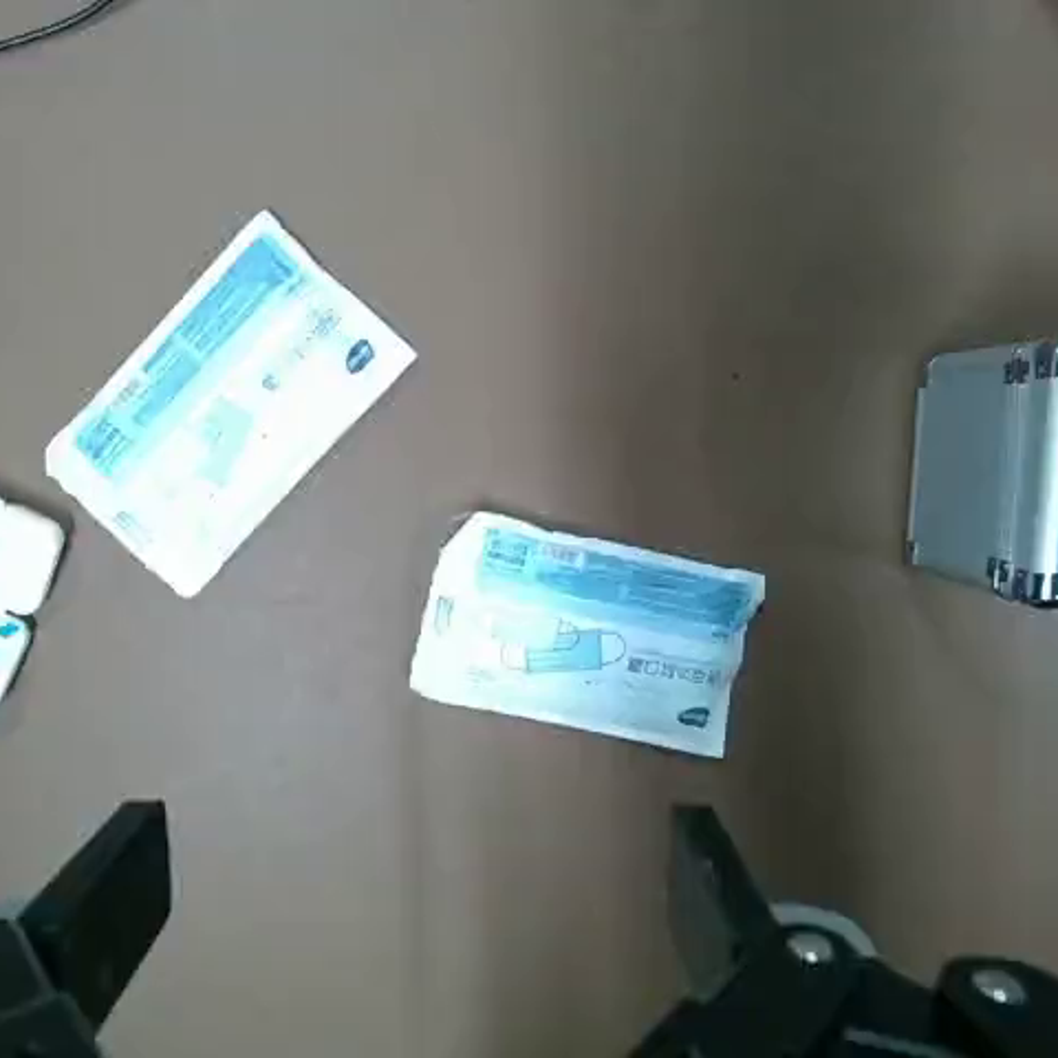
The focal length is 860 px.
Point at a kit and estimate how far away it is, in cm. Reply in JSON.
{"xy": [1050, 468], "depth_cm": 49.0}
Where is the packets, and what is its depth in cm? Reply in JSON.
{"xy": [587, 635], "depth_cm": 63.3}
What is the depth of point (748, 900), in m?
0.108
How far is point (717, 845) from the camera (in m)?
0.123
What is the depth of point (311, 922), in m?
0.668
